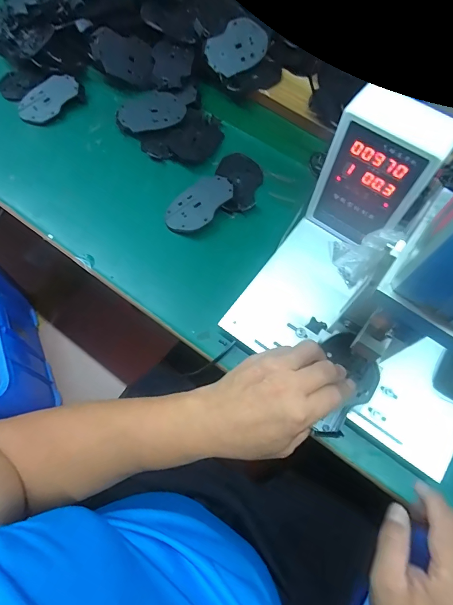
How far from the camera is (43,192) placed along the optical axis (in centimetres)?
56.7

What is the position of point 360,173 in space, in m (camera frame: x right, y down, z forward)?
(0.152, -0.146, 0.409)

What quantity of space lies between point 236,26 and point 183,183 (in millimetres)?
316

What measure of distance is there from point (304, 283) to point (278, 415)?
21.7 cm

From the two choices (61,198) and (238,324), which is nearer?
(238,324)

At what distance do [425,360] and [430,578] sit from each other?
0.228 meters

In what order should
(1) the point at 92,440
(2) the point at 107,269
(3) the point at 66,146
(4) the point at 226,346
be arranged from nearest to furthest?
(1) the point at 92,440, (4) the point at 226,346, (2) the point at 107,269, (3) the point at 66,146

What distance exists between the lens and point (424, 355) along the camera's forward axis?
45.0 centimetres

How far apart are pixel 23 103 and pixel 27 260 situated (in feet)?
2.438

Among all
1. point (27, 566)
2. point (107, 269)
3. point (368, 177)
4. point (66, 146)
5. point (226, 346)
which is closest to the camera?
point (27, 566)

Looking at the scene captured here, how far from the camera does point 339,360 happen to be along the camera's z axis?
40.3 centimetres

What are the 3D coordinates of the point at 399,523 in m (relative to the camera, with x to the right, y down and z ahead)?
(0.162, 0.207, 0.339)

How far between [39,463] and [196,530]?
6.71 inches

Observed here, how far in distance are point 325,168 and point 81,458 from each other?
413mm

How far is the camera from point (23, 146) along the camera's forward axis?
59.5 centimetres

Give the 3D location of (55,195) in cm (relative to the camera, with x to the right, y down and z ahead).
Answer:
(-26.6, -16.7, 56.5)

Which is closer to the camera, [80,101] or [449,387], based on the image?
[449,387]

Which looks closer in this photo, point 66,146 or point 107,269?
point 107,269

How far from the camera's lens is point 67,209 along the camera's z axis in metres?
0.556

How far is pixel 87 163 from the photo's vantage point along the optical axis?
58.8 centimetres

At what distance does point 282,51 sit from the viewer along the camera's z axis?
65.5cm

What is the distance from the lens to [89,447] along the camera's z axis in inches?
13.59

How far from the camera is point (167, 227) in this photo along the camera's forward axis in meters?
0.544
